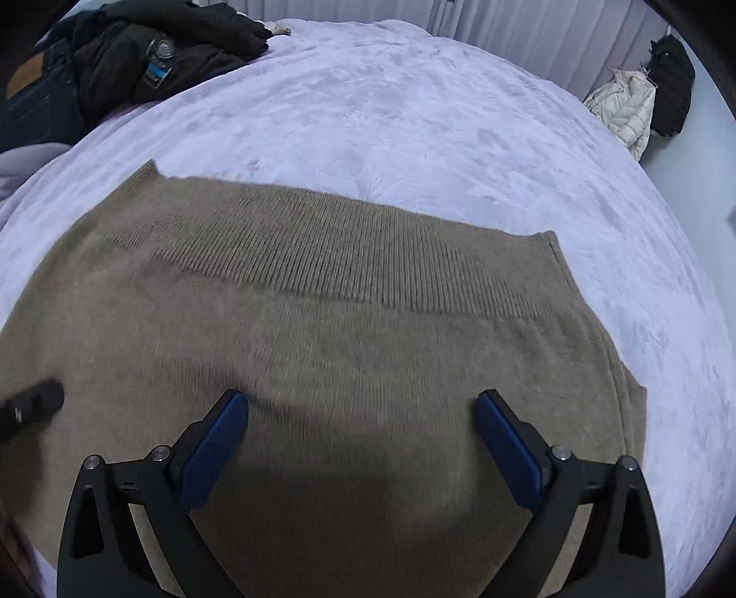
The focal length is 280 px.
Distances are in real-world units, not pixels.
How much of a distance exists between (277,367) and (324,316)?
0.033 metres

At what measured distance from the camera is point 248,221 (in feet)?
0.487

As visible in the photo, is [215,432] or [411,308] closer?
[215,432]

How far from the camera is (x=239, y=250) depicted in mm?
140

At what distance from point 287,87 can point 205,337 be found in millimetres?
302

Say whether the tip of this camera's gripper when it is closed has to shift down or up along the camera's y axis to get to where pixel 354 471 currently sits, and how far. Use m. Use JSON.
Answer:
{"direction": "down", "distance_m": 0.025}

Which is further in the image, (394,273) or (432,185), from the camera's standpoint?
(432,185)

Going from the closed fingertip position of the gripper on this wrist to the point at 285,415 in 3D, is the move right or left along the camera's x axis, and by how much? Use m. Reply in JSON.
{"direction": "left", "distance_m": 0.031}

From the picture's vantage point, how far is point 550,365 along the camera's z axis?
0.422 feet

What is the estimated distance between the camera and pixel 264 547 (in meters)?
0.078

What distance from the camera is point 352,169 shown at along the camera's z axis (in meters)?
0.185

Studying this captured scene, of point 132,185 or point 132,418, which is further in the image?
point 132,185

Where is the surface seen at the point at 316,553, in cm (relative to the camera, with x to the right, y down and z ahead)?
(-1.7, 9.3, 8.0)

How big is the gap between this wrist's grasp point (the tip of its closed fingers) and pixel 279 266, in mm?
74

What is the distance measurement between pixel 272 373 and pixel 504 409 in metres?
0.095

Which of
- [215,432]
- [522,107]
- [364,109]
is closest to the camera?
[215,432]

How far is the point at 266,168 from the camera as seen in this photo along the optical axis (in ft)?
0.585

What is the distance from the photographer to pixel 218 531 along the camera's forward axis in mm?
78

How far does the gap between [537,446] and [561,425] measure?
6.9 cm

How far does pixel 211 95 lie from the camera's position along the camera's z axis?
25.9cm

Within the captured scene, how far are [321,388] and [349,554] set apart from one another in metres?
0.072

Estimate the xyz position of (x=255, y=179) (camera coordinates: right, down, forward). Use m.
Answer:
(-0.074, -0.094, 0.173)

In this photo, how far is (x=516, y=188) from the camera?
0.203m

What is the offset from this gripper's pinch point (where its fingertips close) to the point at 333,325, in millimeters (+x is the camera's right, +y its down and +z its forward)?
(-13, -31, 0)

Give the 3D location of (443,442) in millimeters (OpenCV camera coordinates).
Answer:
(35, 55, 108)

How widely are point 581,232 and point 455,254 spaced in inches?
6.04

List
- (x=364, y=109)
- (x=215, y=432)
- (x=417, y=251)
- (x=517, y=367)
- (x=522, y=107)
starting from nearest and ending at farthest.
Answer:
(x=215, y=432) < (x=517, y=367) < (x=417, y=251) < (x=364, y=109) < (x=522, y=107)
